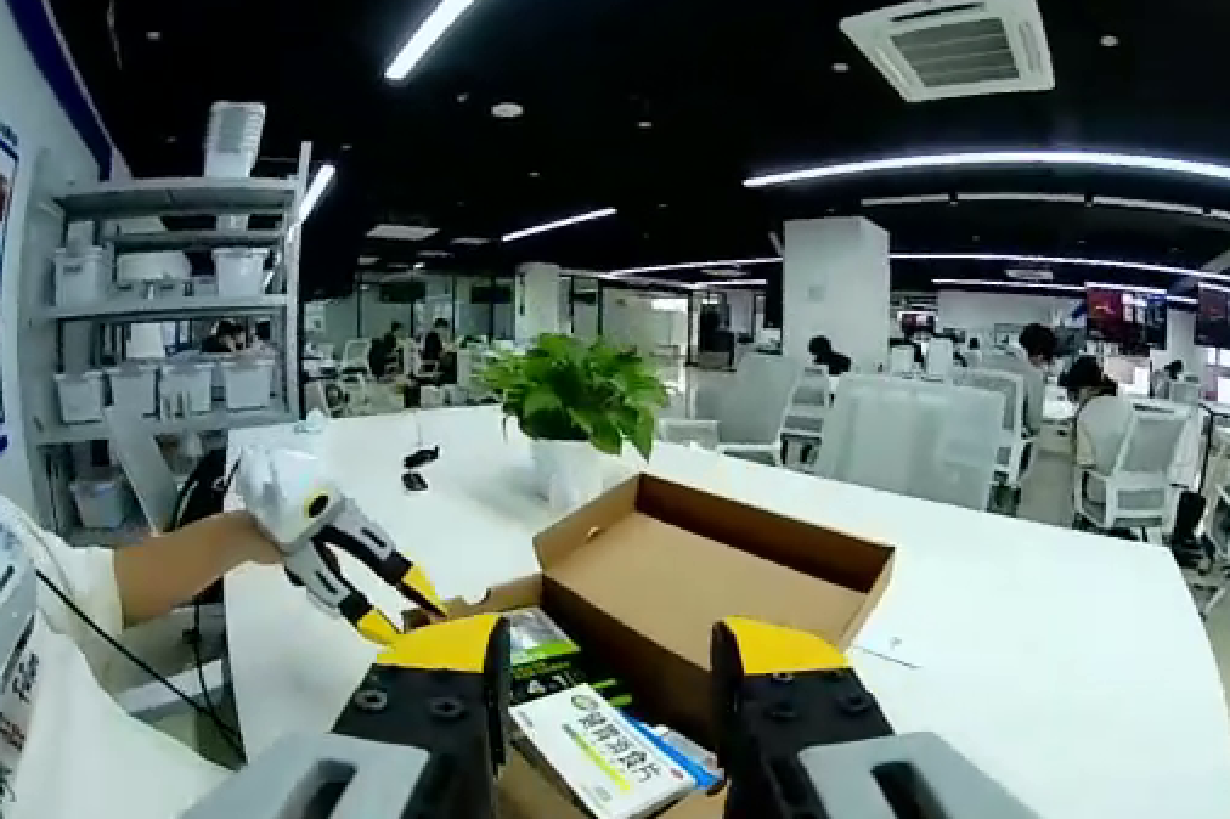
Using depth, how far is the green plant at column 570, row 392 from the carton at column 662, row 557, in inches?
18.6 in

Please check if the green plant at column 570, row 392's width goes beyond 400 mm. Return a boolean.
False

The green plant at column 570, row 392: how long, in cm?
That's around 34.0 cm.

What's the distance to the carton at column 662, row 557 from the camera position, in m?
Around 0.482 m.

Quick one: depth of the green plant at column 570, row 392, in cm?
I'd estimate 91.2 cm.

